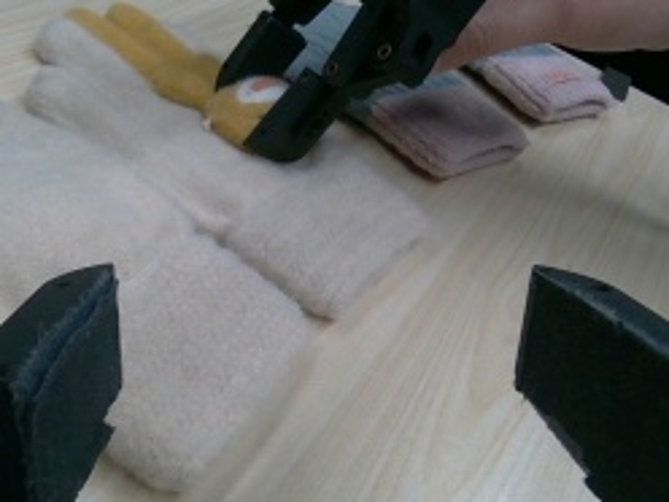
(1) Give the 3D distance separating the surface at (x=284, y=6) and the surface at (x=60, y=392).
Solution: About 21.7 cm apart.
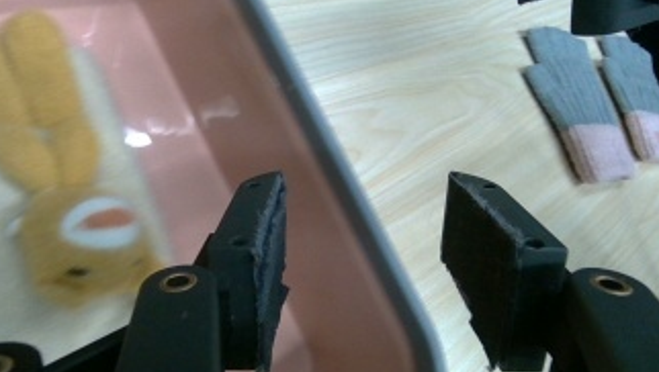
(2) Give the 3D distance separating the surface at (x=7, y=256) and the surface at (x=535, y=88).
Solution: About 39.4 cm apart.
